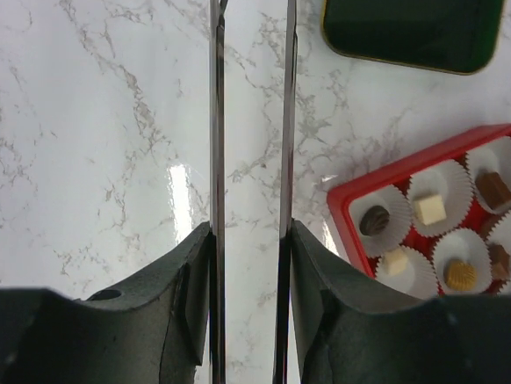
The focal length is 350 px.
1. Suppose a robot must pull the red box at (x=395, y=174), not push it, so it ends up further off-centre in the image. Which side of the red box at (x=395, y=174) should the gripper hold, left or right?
right
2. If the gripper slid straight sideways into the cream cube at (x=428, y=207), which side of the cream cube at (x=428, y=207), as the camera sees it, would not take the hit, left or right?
right
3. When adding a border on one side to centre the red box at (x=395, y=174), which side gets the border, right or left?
right
